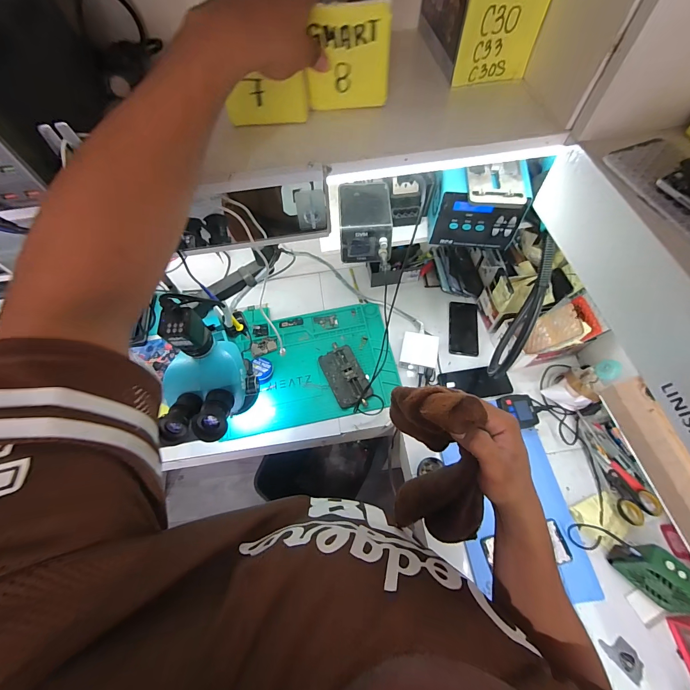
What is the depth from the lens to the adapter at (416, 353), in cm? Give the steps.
Opposite edges: (400, 350), (438, 350)
Actual size across the line of sight ≈ 9.5 cm
Size in pixels = 438 − 400 = 38 px
Focal length ≈ 320 px
Distance = focal length × actual size ÷ size in pixels = 320 × 9.5 ÷ 38 = 80.0 cm
